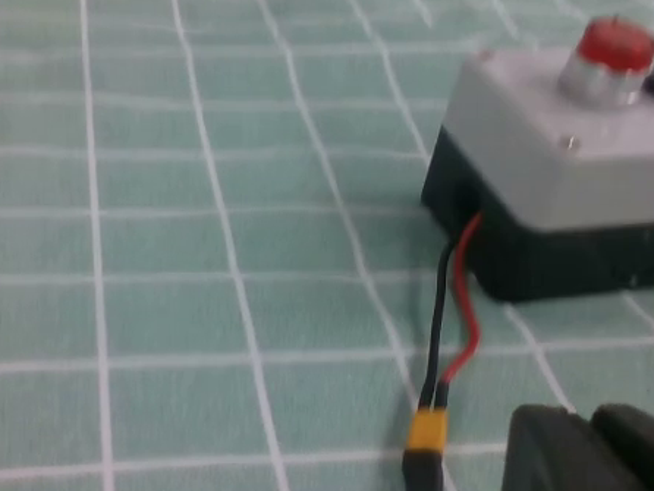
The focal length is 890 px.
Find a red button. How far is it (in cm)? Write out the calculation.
Location: (615, 43)
Endpoints: (584, 32), (653, 58)
Span in pixels = sqrt((653 - 584)**2 + (58 - 32)**2) = 74 px
Real span ~ 2.3 cm
Distance = focal length * real span / span in pixels = 890 * 2.3 / 74 = 27.7 cm
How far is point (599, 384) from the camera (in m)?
0.290
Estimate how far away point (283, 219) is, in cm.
34.1
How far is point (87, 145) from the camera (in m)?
0.364
